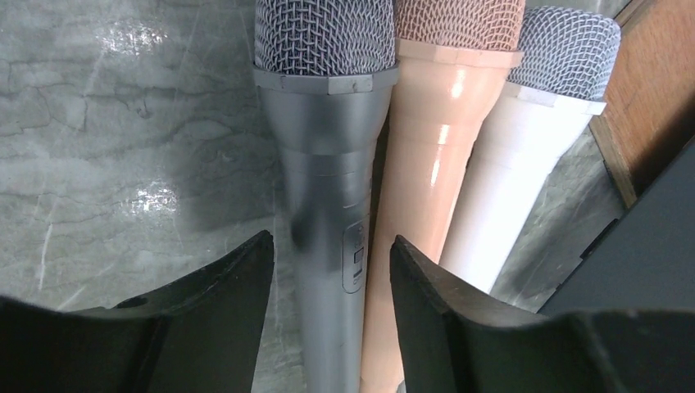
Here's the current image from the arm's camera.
Give the 3D distance separating the peach mic at (434, 147) and the worktop at (123, 164). I need it in millimetres.
118 mm

Range to the worktop at (123, 164)? I need it in millimetres.
133 mm

Tell me the distance from the viewpoint to the surface at (547, 210). I need it in millimetres.
229 mm

In this picture, how far from the camera is the surface at (22, 224)? I need it in millimetres.
130 mm

What distance is the peach mic at (434, 147) from the camera at? I need it in millimetres.
133 mm

Would you say the surface at (55, 142) or the surface at (328, 92) is farther from the camera?
The surface at (55, 142)

The surface at (665, 86) is how far from the camera? I need it in millimetres.
197 mm

Find the depth of the surface at (405, 319). I need it in millimetres.
114 mm

